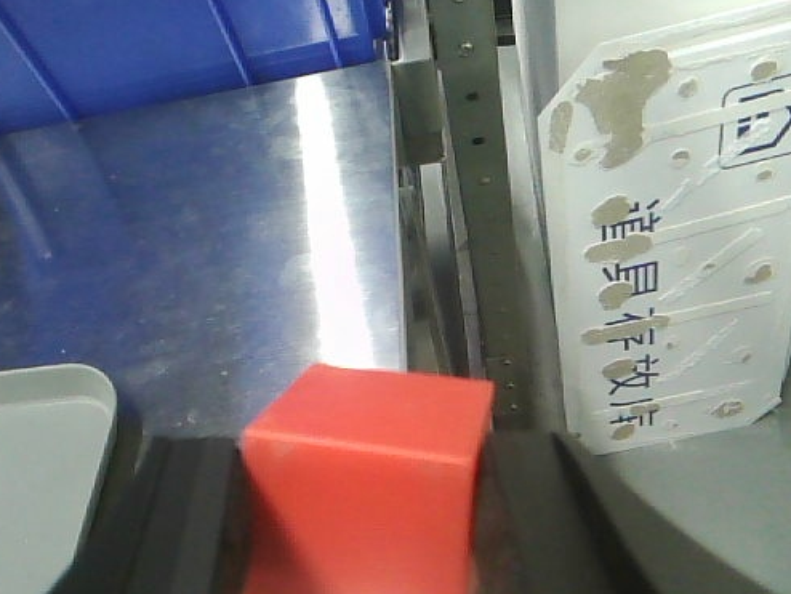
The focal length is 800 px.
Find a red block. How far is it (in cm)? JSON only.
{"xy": [361, 517], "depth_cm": 11.0}
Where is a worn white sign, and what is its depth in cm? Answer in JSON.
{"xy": [697, 223], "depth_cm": 87.8}
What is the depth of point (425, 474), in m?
0.105
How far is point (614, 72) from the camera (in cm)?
75.1
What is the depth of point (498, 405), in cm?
106.9
